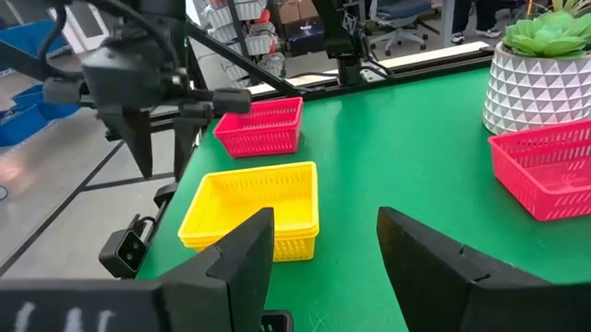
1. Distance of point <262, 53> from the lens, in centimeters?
Point <262, 53> sits about 283.2 centimeters away.
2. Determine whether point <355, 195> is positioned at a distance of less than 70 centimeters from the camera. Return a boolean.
True
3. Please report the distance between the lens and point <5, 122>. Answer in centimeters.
Point <5, 122> sits about 275.5 centimeters away.
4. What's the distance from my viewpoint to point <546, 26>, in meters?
Its depth is about 0.374 meters.
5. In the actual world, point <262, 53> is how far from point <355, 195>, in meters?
Around 2.695 meters, point to point.
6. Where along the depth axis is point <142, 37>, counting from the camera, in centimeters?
Roughly 25.0 centimeters from the viewpoint.
